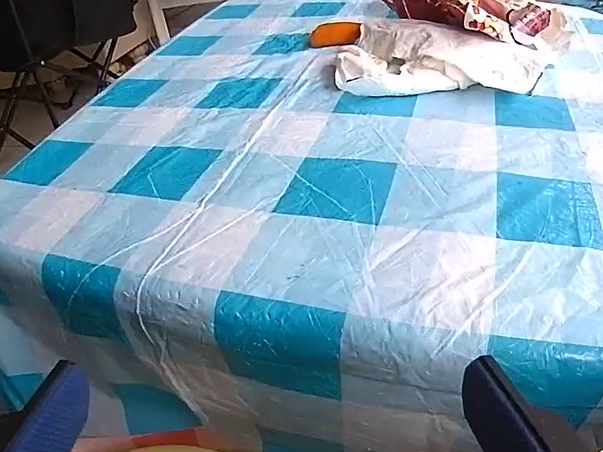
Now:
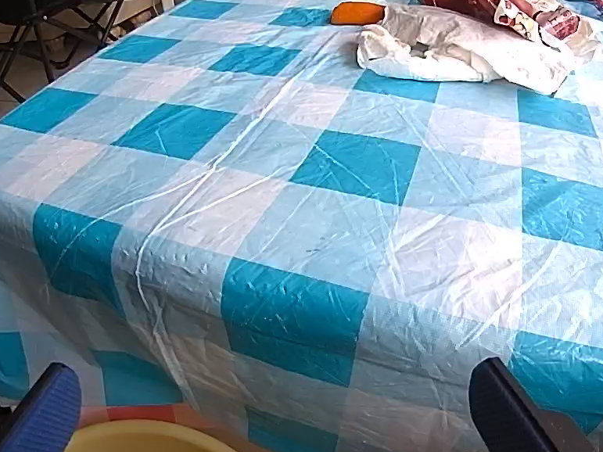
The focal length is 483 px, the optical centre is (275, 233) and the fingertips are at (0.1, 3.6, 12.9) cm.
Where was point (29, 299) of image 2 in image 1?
[46, 341]
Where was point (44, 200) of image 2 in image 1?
[50, 250]
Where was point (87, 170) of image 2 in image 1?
[87, 219]
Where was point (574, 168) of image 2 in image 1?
[550, 166]
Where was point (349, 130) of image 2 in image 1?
[329, 155]
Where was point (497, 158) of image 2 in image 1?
[472, 166]
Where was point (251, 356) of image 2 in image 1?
[250, 378]
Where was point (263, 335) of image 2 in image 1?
[256, 359]
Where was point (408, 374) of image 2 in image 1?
[393, 384]
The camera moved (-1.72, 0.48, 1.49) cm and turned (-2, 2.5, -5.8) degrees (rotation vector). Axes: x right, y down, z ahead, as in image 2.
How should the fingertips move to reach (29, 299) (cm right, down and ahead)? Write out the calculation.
Same point in image 1: (46, 341)
Lens distortion: significant, but it mostly cancels in the depth
With the camera's turn undone = (46, 341) rotated by (2, -2.5, 5.8) degrees = (12, 301)
Shift in x = 12 − 29 = -17 px
Pixels from centre = 12 − 275 = -263 px
Depth = (focal length × move right − pixels from centre × move ahead) / shift = (483 × (-1.72) − (-263) × 1.49) / (-17) = (-830.76 − (-391.87)) / (-17) = -438.89 / (-17) = 25.8 cm
Right of the camera ≈ -14.6 cm
Down from the camera ≈ 3.9 cm
From the fingertips = (right, down, depth) − fingertips = (-14.6, 3.9, 25.8) − (0.1, 3.6, 12.9) = (-14.7, 0.3, 12.9) cm
Between the fingers? no
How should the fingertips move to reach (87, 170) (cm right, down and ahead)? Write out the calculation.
Same point in image 1: (87, 219)
Lens distortion: small
With the camera's turn undone = (87, 219) rotated by (2, -2.5, 5.8) degrees = (65, 181)
Shift in x = 65 − 87 = -22 px
Pixels from centre = 65 − 275 = -210 px
Depth = (focal length × move right − pixels from centre × move ahead) / shift = (483 × (-1.72) − (-210) × 1.49) / (-22) = (-830.76 − (-312.9)) / (-22) = -517.86 / (-22) = 23.5 cm
Right of the camera ≈ -9.7 cm
Down from the camera ≈ -3.3 cm
From the fingertips = (right, down, depth) − fingertips = (-9.7, -3.3, 23.5) − (0.1, 3.6, 12.9) = (-9.8, -6.9, 10.6) cm
Between the fingers? no
